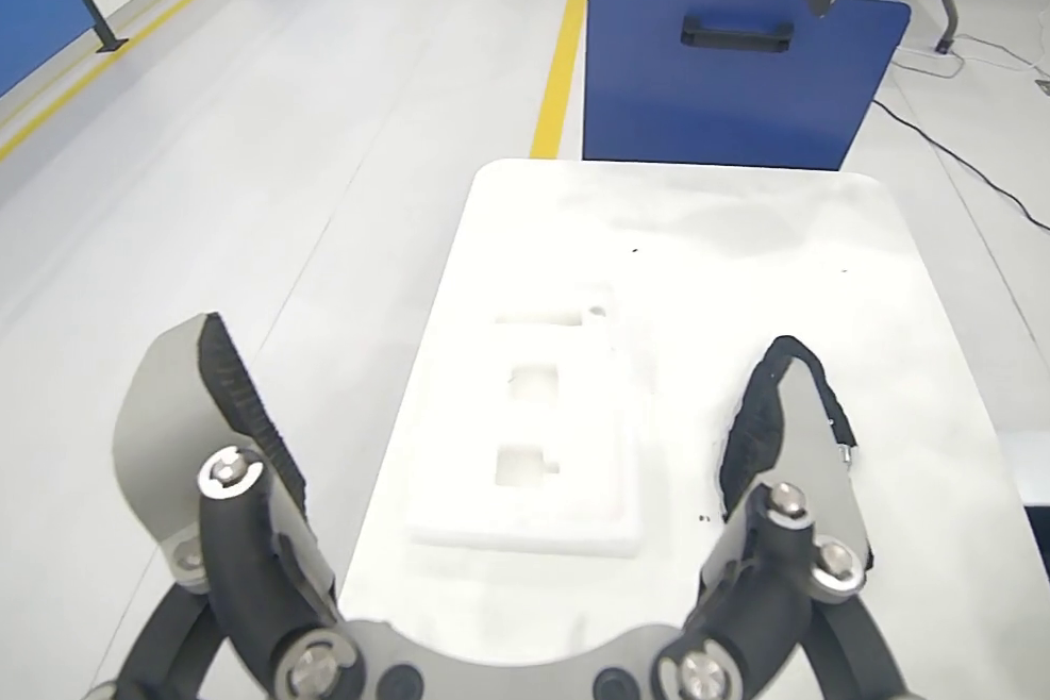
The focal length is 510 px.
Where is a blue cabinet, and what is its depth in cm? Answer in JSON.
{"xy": [730, 84], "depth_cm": 71.2}
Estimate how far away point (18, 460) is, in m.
1.224
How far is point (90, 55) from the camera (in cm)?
274.9
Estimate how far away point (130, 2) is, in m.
2.981
